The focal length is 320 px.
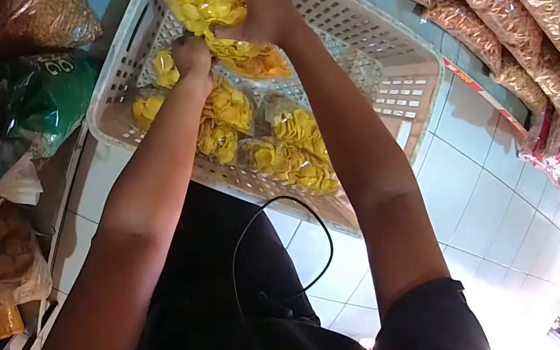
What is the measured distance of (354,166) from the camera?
357 mm

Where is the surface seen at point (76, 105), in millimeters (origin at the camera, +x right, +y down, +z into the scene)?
(-308, -103, 409)

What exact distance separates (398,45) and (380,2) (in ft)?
0.322

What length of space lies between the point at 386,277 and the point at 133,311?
239mm

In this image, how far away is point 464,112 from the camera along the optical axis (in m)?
0.887

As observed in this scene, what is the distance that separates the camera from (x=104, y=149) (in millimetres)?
688

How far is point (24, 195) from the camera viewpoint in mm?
342

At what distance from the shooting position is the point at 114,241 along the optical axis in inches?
11.09

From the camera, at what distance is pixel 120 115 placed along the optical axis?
0.555 metres

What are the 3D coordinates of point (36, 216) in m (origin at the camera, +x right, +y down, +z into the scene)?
(-0.488, 0.102, 0.510)

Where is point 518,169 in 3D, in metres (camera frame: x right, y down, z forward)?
(0.957, 0.014, 1.008)

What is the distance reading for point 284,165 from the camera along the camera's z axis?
2.164ft

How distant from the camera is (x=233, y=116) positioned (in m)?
0.604

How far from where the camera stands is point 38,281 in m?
0.503
